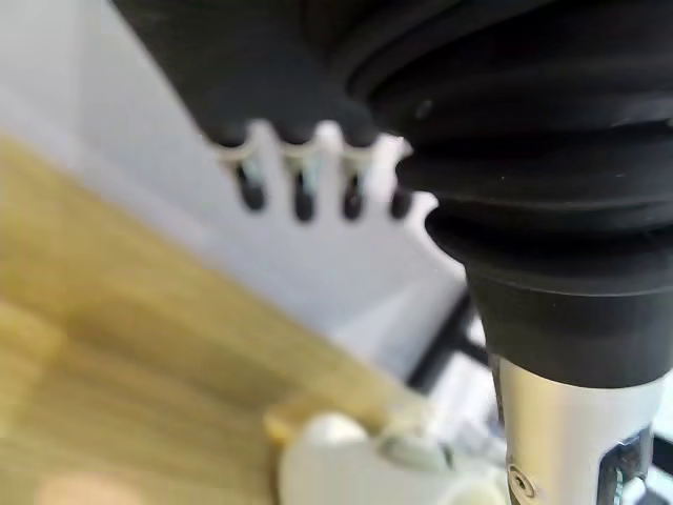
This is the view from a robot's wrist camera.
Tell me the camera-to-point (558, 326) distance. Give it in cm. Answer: Roughly 8.4 centimetres from the viewpoint.
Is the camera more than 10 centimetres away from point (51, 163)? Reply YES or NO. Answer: YES
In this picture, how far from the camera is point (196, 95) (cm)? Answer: About 9.1 centimetres from the camera.
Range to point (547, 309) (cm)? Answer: About 8.4 centimetres from the camera.
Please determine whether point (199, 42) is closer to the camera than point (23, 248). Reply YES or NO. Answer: YES
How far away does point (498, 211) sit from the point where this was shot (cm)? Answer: 7.3 centimetres from the camera.
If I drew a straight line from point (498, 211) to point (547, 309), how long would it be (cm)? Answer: The distance is about 3.1 centimetres.
